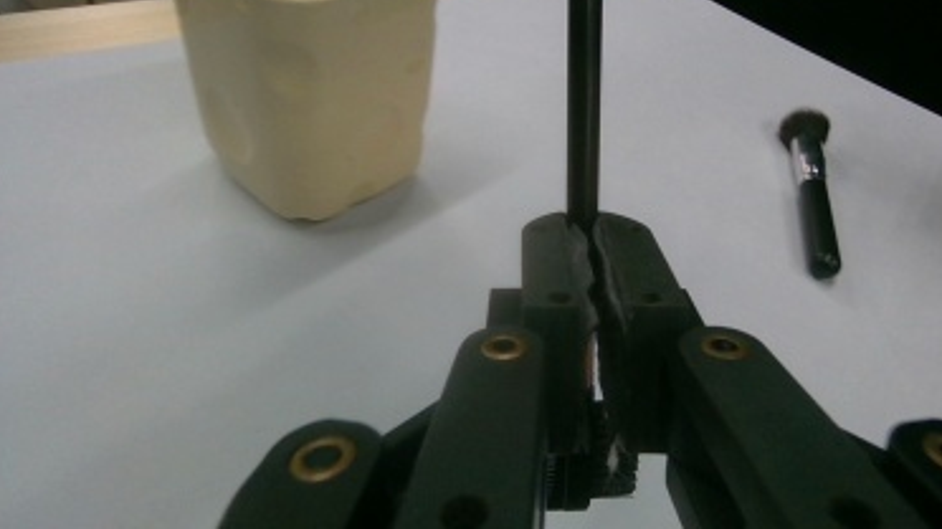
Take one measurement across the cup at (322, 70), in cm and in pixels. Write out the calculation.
True size ≈ 9.6 cm
Edges: (191, 70), (431, 70)
Size in the image = 431 - 191 = 240 px
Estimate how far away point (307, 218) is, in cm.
24.3
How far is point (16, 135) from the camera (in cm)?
25.1
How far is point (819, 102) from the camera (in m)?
0.473
